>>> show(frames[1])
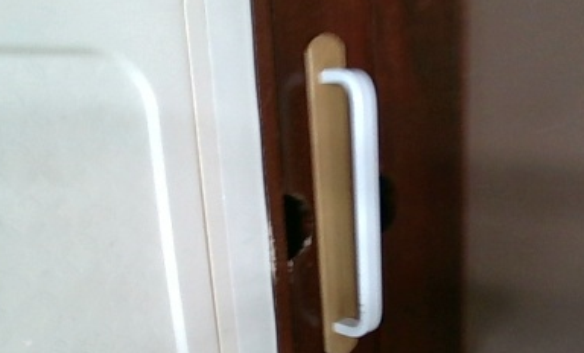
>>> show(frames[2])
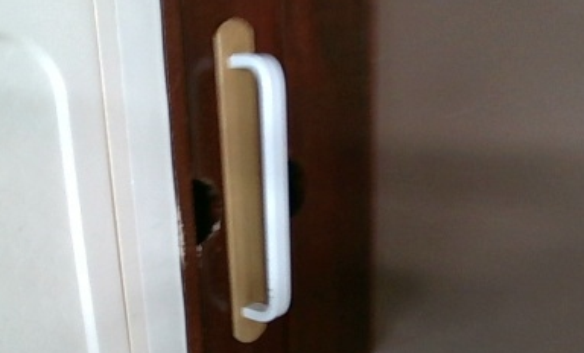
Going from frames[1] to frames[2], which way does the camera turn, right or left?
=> right
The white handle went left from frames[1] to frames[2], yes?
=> yes
